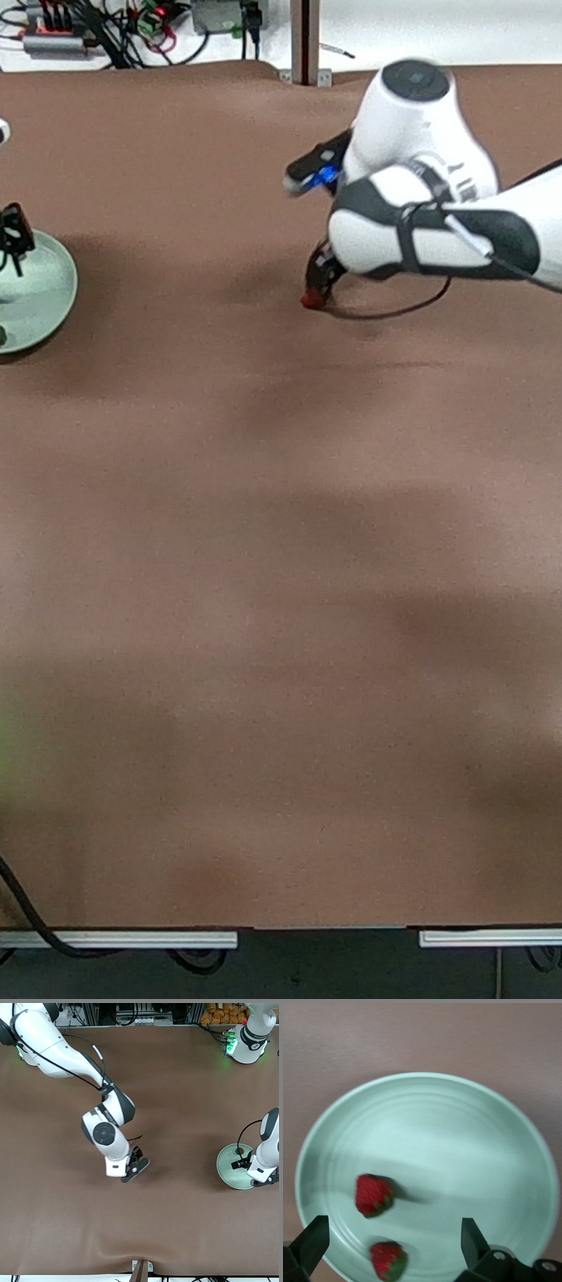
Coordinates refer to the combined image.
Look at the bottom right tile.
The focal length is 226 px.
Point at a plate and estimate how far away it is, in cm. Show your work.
Pixel: (454, 1143)
Edges: (295, 1177), (557, 1177)
Apparent size = 557 - 295 = 262 px
Physical size: about 19.4 cm
Depth = focal length * physical size / apparent size = 226 * 19.4 / 262 = 16.7 cm
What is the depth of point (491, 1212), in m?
0.191
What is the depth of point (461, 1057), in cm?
16.7
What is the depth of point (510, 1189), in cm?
18.1
